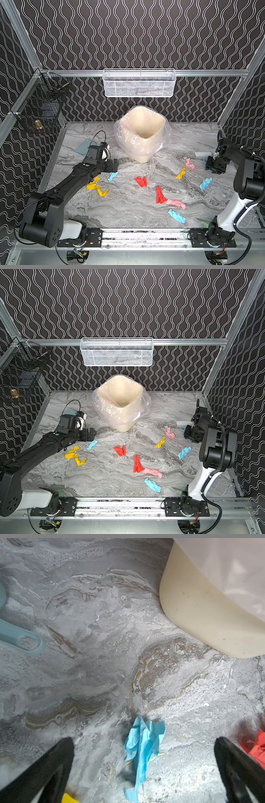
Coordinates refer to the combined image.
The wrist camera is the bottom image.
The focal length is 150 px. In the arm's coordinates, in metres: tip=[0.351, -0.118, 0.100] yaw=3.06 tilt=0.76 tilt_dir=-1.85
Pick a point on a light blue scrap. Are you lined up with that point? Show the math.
Light blue scrap: at (143, 751)
Where the gripper would land if lowered straight down: (131, 730)
Error right in the picture ~ 0.013 m
Error up in the picture ~ -0.018 m
Picture right, in the arm's axes = (cos(yaw), sin(yaw)) = (cos(3.06), sin(3.06)) = (-0.997, 0.082)
Picture up, in the arm's axes = (-sin(yaw), cos(yaw)) = (-0.082, -0.997)
Move = error right * picture right + error up * picture up = 0.013 * (-0.997, 0.082) + (-0.018) * (-0.082, -0.997) = (-0.011, 0.019) m
New position = tip + move = (0.351, -0.118) + (-0.011, 0.019) = (0.340, -0.099) m
Distance to move = sqrt((-0.011)**2 + 0.019**2) = 0.022 m
Lined up (within 0.02 m)? 0.022 >= 0.02, so no
